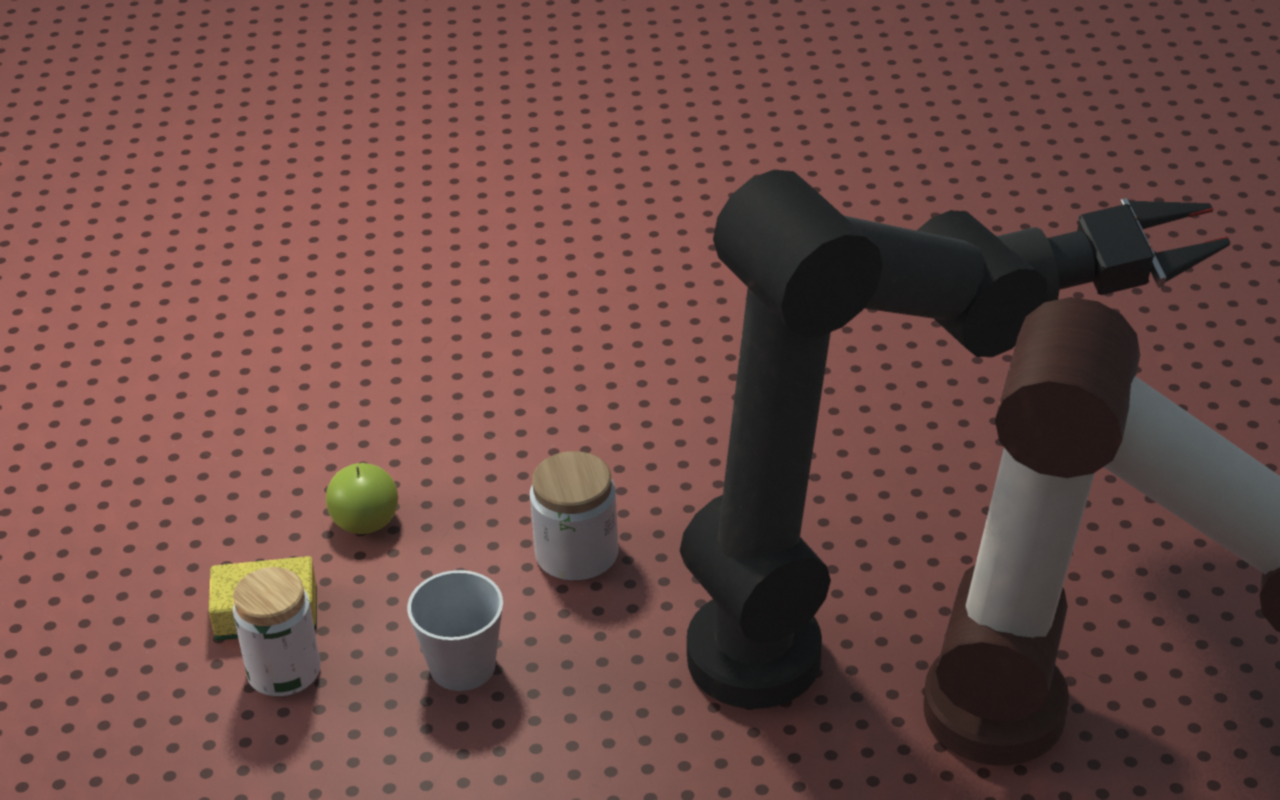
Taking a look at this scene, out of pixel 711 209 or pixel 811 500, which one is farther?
pixel 711 209

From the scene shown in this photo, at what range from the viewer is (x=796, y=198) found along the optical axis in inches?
69.32

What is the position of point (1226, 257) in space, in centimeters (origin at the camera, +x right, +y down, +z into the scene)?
(65.8, -16.0, 250.8)

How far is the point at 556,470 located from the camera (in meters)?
2.122

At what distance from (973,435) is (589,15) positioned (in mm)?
931

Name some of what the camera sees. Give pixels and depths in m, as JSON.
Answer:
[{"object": "cup", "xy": [452, 618], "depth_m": 2.080}]

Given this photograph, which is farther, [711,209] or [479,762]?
[711,209]

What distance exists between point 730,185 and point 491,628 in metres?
0.817

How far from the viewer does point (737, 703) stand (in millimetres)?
2023

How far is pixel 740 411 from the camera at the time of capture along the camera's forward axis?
6.104 feet

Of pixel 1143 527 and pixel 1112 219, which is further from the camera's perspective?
pixel 1143 527

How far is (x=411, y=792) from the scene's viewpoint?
196.8 cm

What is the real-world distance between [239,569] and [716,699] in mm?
473

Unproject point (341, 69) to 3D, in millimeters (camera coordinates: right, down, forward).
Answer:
(-381, -422, 2854)

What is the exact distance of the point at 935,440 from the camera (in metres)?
2.293

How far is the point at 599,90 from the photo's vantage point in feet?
9.187

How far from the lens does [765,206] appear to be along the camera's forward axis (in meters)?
1.761

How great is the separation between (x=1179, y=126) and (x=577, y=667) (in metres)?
1.112
